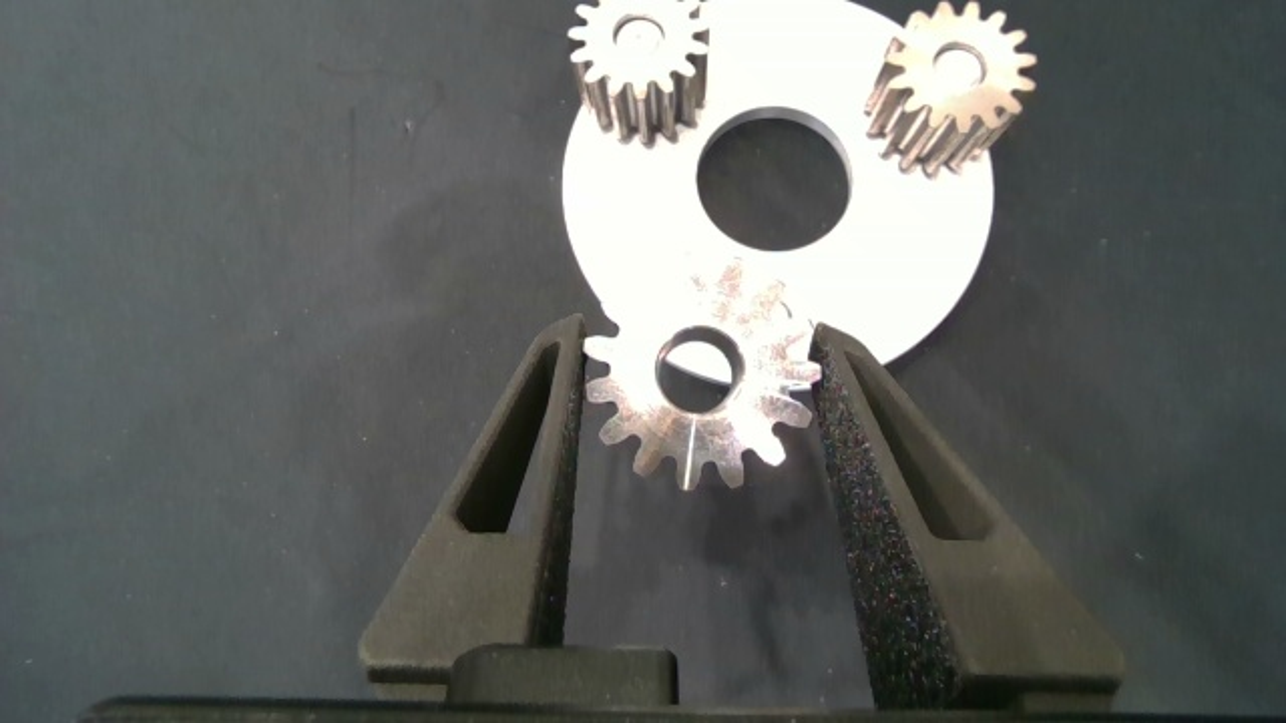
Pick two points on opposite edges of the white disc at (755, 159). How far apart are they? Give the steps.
Real size ≈ 13.7 cm
Opposite edges: (575, 125), (991, 205)
Size in pixels = √((991 − 575)² + (205 − 125)²) = 424 px
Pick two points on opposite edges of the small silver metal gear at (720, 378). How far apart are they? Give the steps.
Real size ≈ 4.0 cm
Opposite edges: (606, 443), (809, 328)
Size in pixels = √((809 − 606)² + (443 − 328)²) = 233 px
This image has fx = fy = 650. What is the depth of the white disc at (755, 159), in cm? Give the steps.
Distance from the camera = focal length × real size ÷ size in pixels = 650 × 13.7 ÷ 424 = 21.0 cm
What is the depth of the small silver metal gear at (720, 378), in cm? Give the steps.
Distance from the camera = focal length × real size ÷ size in pixels = 650 × 4.0 ÷ 233 = 11.2 cm
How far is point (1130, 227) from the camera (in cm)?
21.2
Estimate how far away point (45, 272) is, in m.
0.224
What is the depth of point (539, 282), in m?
0.217
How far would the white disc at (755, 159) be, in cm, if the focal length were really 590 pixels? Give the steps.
Distance from the camera = focal length × real size ÷ size in pixels = 590 × 13.7 ÷ 424 = 19.1 cm
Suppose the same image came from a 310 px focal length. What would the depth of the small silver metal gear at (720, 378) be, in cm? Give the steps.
Distance from the camera = focal length × real size ÷ size in pixels = 310 × 4.0 ÷ 233 = 5.3 cm
